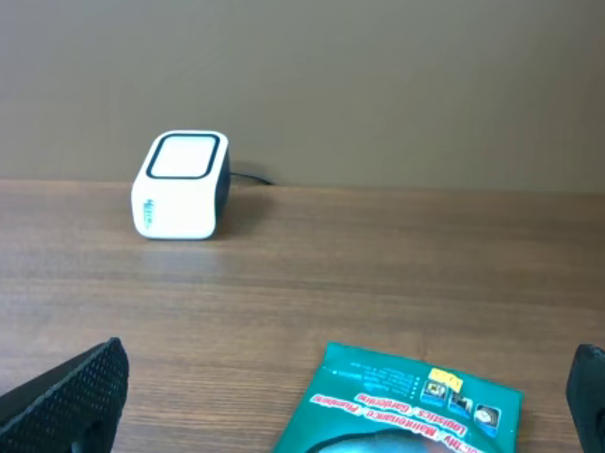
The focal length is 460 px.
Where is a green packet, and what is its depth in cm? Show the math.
Position in the image: (388, 404)
Edges: (303, 397), (521, 397)
Size in pixels = 521 - 303 = 218 px
True size ≈ 14.0 cm
Depth = focal length · true size / size in pixels = 460 · 14.0 / 218 = 29.5 cm
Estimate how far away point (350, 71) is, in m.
0.58
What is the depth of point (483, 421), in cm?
27.6
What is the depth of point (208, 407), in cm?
30.6
